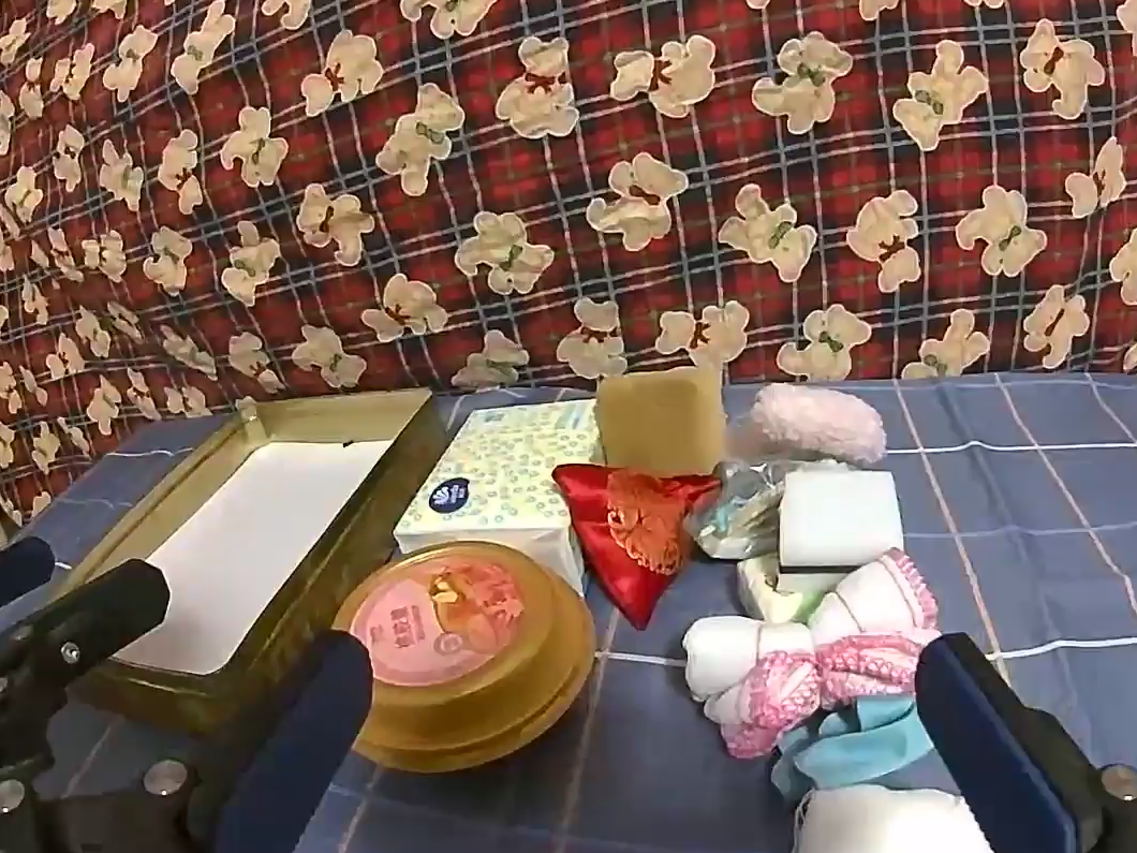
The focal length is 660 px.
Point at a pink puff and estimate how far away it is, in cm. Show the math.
Location: (792, 422)
Edges: (744, 418), (883, 429)
Apparent size = sqrt((883 - 744)^2 + (429 - 418)^2) = 139 px
Real size: about 7.7 cm
Distance = focal length * real size / apparent size = 660 * 7.7 / 139 = 36.6 cm
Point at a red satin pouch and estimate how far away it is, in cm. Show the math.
Location: (624, 514)
Edges: (622, 613), (636, 471)
Apparent size = sqrt((636 - 622)^2 + (613 - 471)^2) = 143 px
Real size: about 7.1 cm
Distance = focal length * real size / apparent size = 660 * 7.1 / 143 = 32.8 cm
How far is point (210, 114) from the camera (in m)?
0.427
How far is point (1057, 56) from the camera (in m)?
0.357
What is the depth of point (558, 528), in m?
0.303
